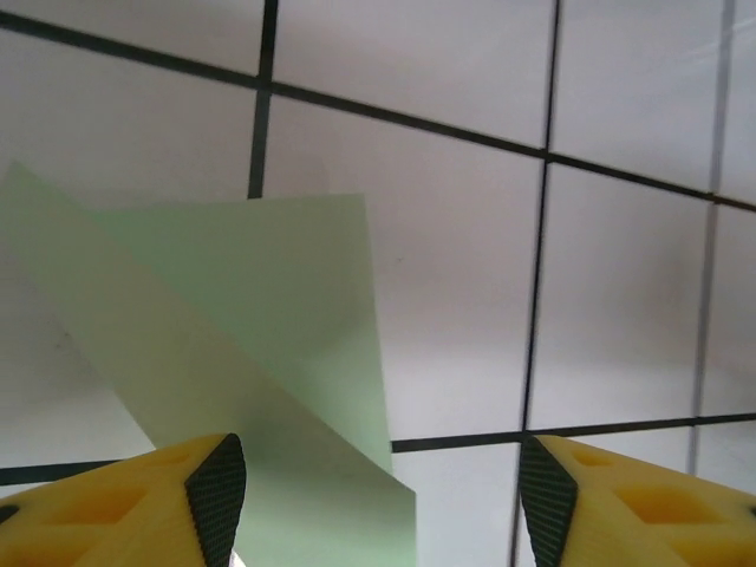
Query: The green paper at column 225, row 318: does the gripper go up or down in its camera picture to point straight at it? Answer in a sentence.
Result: Camera frame says up.
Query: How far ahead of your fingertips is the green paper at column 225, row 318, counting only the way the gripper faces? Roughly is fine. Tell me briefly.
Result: Roughly 0.04 m ahead of the tips.
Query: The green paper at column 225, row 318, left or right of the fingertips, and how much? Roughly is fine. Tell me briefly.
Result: Roughly 0.04 m left.
